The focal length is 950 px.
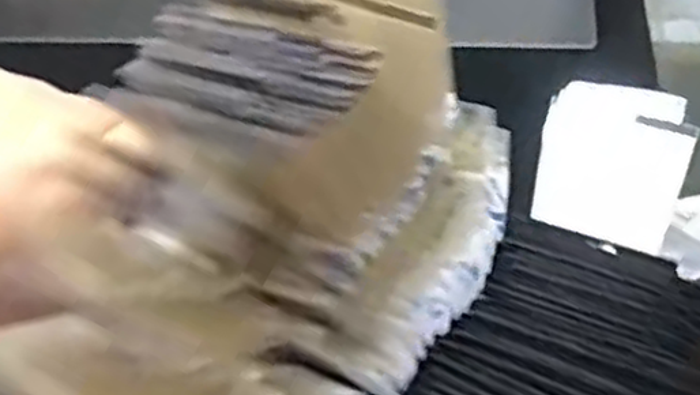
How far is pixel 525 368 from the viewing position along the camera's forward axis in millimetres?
261

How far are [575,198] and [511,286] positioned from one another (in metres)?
0.153

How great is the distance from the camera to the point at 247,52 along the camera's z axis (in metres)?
0.184

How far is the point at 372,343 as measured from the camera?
239mm

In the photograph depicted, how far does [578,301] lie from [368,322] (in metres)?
0.065

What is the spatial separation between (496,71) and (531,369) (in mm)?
352

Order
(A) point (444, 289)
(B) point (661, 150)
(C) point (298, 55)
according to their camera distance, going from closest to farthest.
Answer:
(C) point (298, 55) → (A) point (444, 289) → (B) point (661, 150)

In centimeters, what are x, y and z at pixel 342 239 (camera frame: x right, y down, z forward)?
(-0.2, 1.0, 22.4)

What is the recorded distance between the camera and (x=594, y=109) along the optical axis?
0.416 meters

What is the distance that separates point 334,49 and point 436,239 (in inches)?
2.83

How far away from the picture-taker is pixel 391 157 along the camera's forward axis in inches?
8.75

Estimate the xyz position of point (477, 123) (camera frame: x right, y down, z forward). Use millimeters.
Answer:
(34, -20, 254)

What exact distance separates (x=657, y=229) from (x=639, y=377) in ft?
0.495

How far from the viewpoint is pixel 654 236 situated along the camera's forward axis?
1.277ft

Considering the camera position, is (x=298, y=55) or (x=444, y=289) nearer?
(x=298, y=55)

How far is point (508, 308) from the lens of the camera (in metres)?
0.266

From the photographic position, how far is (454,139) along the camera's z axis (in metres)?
0.251

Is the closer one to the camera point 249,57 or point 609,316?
point 249,57

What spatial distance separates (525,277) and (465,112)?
0.168 ft

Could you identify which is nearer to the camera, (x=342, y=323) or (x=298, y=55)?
(x=298, y=55)

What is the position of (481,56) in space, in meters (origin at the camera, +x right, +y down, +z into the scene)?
(0.081, -0.087, 0.584)

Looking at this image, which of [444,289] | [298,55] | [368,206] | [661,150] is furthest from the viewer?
[661,150]

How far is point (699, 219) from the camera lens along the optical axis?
47.1 centimetres
